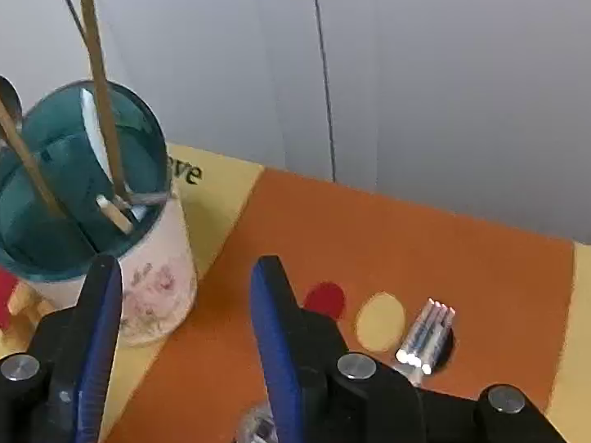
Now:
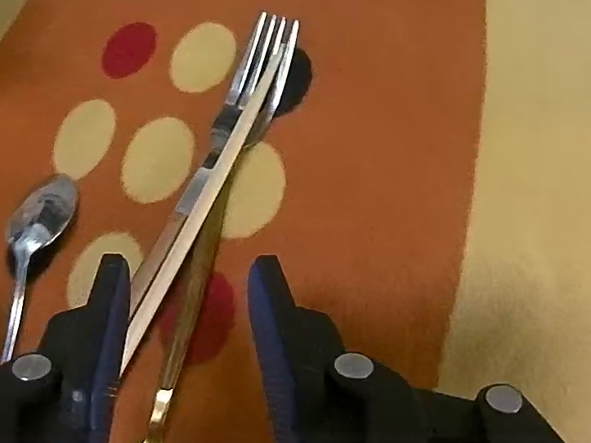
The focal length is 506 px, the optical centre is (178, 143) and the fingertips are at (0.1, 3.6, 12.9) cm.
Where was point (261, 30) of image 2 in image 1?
[427, 313]
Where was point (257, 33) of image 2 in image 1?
[424, 315]
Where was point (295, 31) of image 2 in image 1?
[450, 316]
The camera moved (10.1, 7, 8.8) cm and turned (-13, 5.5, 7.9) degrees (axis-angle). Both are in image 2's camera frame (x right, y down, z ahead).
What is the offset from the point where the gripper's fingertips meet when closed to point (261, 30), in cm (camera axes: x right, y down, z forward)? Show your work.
Match in image 1: (427, 313)
Lens distortion: too large to triangulate
Estimated depth ≈ 22.2 cm
Right of the camera ≈ 3.8 cm
Down from the camera ≈ -5.1 cm
Offset = (right, down, depth) - fingertips = (3.8, -5.1, 22.2) - (0.1, 3.6, 12.9) = (3.7, -8.7, 9.3) cm
Between the fingers? no
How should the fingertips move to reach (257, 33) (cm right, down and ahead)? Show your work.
Match in image 1: (424, 315)
Lens distortion: too large to triangulate
Estimated depth ≈ 22.1 cm
Right of the camera ≈ 3.6 cm
Down from the camera ≈ -4.9 cm
Offset = (right, down, depth) - fingertips = (3.6, -4.9, 22.1) - (0.1, 3.6, 12.9) = (3.5, -8.5, 9.2) cm
Between the fingers? no
